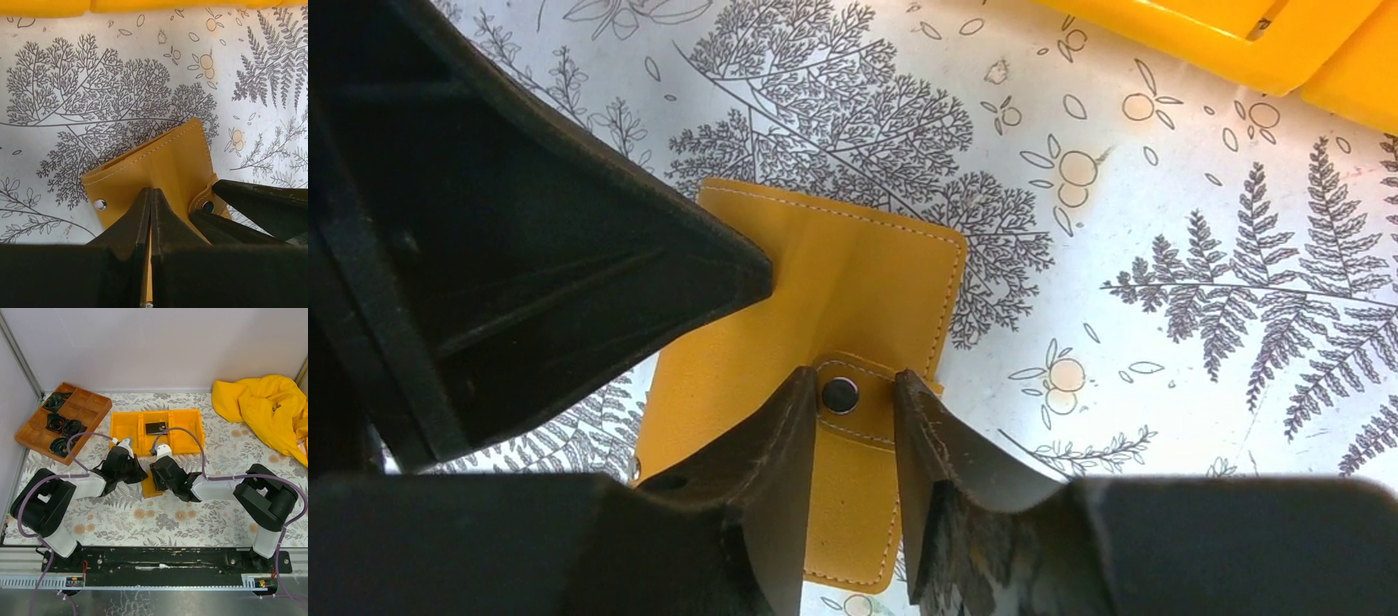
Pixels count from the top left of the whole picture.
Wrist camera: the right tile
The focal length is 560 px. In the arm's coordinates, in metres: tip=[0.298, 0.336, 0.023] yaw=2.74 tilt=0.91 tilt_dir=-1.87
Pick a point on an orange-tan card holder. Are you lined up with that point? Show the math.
Orange-tan card holder: pixel (860, 275)
Going straight down, the gripper lands at: (855, 382)
Error right in the image ≈ 0.000 m
Error up in the image ≈ 0.030 m
Image right, in the arm's axes = (cos(yaw), sin(yaw)) = (cos(2.74), sin(2.74)) = (-0.920, 0.391)
Image up, in the arm's axes = (-sin(yaw), cos(yaw)) = (-0.391, -0.920)
Move = error right * image right + error up * image up = 0.000 * (-0.920, 0.391) + 0.030 * (-0.391, -0.920) = (-0.012, -0.028) m
Target = tip + move = (0.298, 0.336) + (-0.012, -0.028) = (0.286, 0.308) m
Length of the move = sqrt((-0.012)^2 + (-0.028)^2) = 0.030 m
Lined up (within 0.02 m)? 0.030 >= 0.02, so no
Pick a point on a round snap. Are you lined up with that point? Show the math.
Round snap: pixel (840, 393)
Going straight down, the gripper lands at: (855, 382)
Error right in the image ≈ -0.003 m
Error up in the image ≈ -0.002 m
Image right, in the arm's axes = (cos(yaw), sin(yaw)) = (cos(2.74), sin(2.74)) = (-0.920, 0.391)
Image up, in the arm's axes = (-sin(yaw), cos(yaw)) = (-0.391, -0.920)
Move = error right * image right + error up * image up = -0.003 * (-0.920, 0.391) + (-0.002) * (-0.391, -0.920) = (0.004, 0.001) m
Target = tip + move = (0.298, 0.336) + (0.004, 0.001) = (0.302, 0.337) m
Length of the move = sqrt(0.004^2 + 0.001^2) = 0.004 m
Lined up (within 0.02 m)? 0.004 < 0.02, so yes
